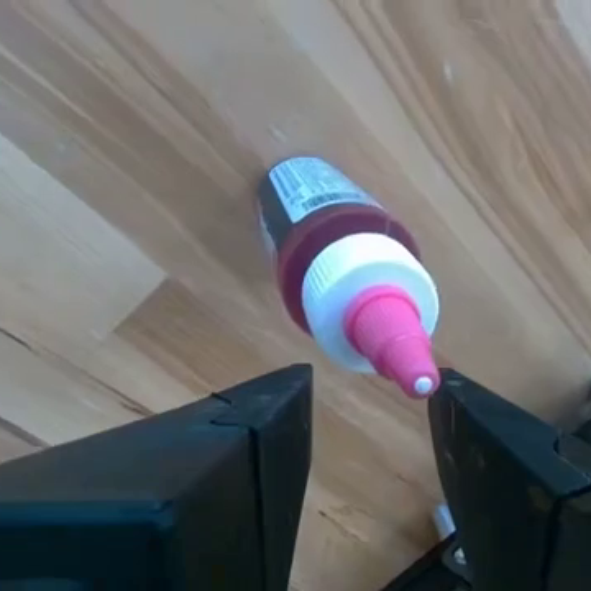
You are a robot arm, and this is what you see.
<question>Does the pink pointed cap @ (384,330) come in narrower than 3 centimeters? (yes/no)</question>
<answer>Yes.</answer>
<question>How do I get the small red-capped dropper bottle @ (355,281) to the location of the pink pointed cap @ (384,330)? Answer in camera directions: left/right, up/down, forward/back. Answer in cm.</question>
<answer>0.5 to the right, 0.9 down and 0.7 back</answer>
